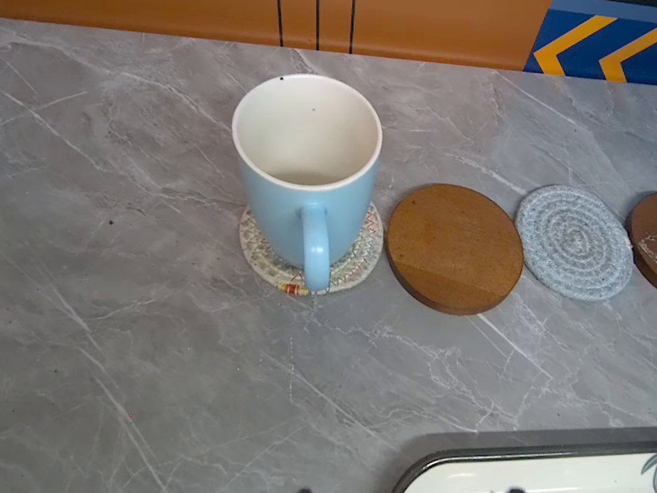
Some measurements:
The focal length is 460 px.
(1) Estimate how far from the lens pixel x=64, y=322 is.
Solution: Maybe 12.8 in.
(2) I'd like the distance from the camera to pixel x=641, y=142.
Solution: Roughly 16.8 in.
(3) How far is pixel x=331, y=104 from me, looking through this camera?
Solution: Estimated at 11.4 in.
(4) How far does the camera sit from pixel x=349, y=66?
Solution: Depth: 18.4 in.
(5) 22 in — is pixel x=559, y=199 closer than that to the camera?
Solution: Yes.
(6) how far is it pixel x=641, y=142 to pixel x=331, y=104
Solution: Roughly 13.8 in in a straight line.
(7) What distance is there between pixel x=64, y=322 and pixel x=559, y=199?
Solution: Looks like 15.0 in.
